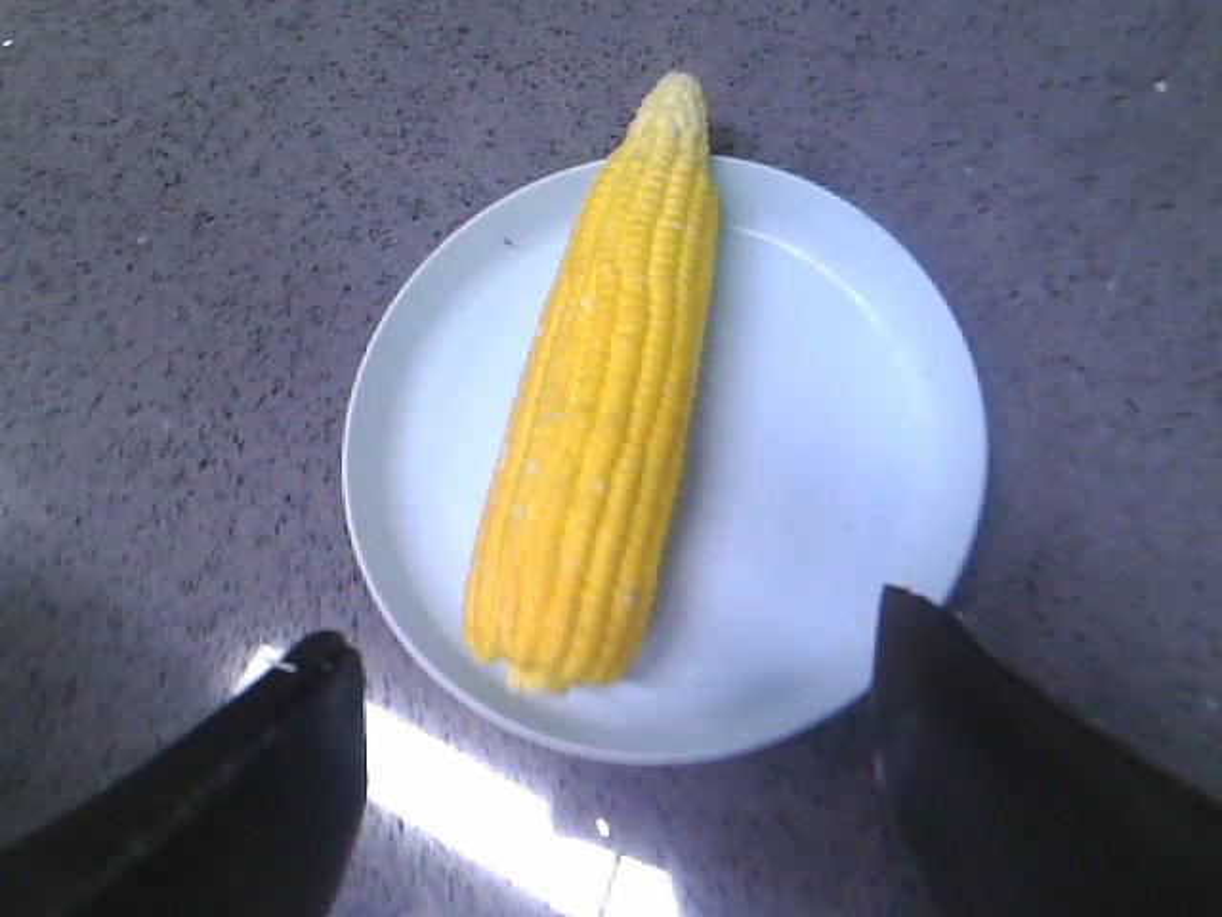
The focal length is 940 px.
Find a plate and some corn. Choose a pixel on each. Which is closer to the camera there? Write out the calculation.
Plate: pixel (833, 476), depth: about 28.1 cm
Corn: pixel (566, 558), depth: about 23.7 cm
Compare the depths: 23.7 < 28.1
Closer to the camera: corn
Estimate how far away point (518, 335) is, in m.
0.304
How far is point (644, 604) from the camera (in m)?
0.251
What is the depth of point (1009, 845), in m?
0.084
